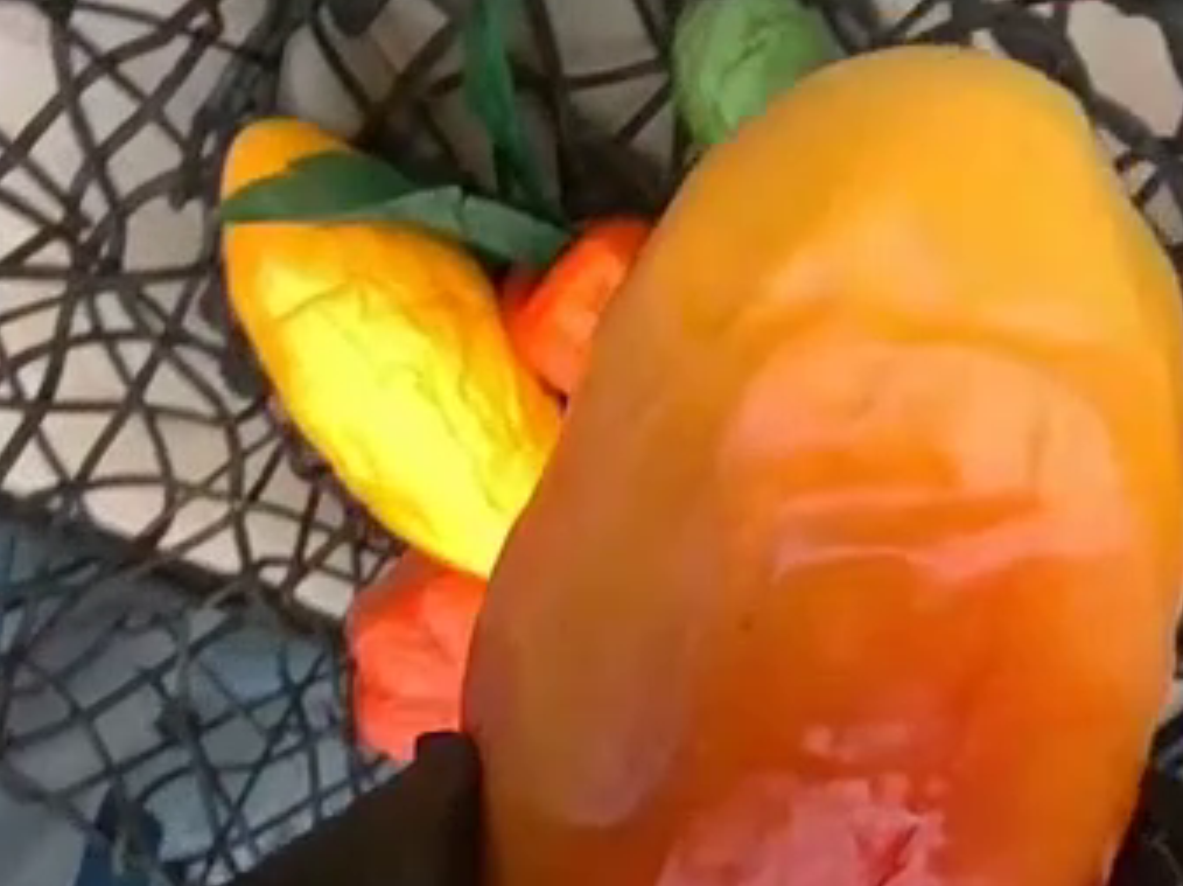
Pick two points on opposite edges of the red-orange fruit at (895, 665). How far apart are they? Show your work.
True size ~ 5.3 cm
Edge pixels: (491, 582), (1156, 719)
Apparent size = sqrt((1156 - 491)**2 + (719 - 582)**2) = 679 px
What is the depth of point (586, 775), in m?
0.09
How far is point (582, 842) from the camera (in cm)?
8.4
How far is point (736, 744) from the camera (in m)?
0.08
